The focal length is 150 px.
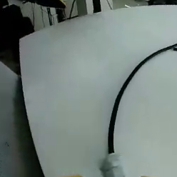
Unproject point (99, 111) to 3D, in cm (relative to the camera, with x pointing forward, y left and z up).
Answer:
(19.9, -1.5, -3.1)

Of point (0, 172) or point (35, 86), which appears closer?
point (0, 172)

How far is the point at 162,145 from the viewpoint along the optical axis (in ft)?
0.485

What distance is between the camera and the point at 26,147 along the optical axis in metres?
0.202

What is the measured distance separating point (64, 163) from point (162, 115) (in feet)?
0.450

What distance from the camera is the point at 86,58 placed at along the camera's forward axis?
29.8 cm

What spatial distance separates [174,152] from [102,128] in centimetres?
9.3

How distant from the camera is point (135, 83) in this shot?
0.229 meters

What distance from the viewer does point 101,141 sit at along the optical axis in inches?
6.61

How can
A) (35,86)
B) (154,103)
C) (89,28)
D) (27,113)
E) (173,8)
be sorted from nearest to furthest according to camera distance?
(154,103) → (27,113) → (35,86) → (89,28) → (173,8)

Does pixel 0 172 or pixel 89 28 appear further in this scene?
pixel 89 28

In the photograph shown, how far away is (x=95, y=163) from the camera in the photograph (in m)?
0.149

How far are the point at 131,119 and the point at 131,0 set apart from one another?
4.387m

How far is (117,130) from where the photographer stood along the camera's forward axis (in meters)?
0.174

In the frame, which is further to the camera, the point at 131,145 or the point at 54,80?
the point at 54,80

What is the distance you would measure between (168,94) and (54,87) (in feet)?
0.599

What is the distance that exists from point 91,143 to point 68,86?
11.2 centimetres

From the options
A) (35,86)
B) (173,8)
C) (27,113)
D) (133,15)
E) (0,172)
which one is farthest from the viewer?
(173,8)

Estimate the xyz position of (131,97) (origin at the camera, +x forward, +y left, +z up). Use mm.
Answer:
(209, -62, -12)

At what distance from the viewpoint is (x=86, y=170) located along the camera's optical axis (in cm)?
14.4

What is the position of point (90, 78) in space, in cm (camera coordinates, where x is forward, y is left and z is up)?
(25.2, -0.4, 1.6)

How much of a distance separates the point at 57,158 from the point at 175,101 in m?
0.179

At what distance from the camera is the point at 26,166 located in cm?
17.8
